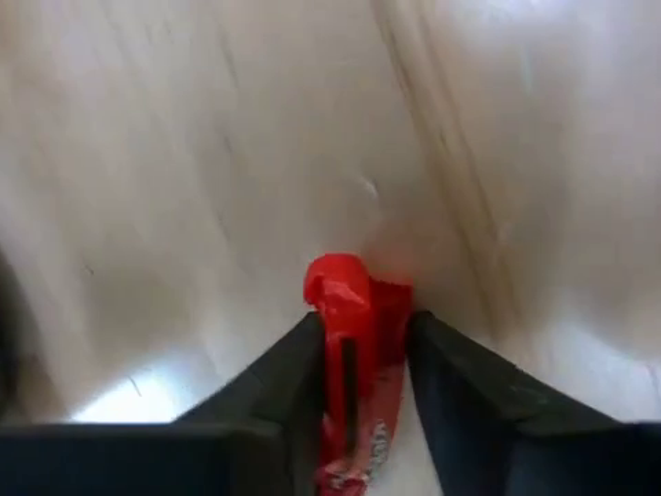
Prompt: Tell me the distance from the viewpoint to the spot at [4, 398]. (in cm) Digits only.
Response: 14.8

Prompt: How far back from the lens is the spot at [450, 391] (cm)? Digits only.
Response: 7.7

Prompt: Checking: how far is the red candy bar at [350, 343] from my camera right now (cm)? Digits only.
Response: 9.1

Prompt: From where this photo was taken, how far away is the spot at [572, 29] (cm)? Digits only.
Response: 7.8

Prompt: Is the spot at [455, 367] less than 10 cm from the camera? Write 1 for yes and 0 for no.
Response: 1

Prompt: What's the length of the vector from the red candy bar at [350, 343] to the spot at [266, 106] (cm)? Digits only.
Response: 5.4

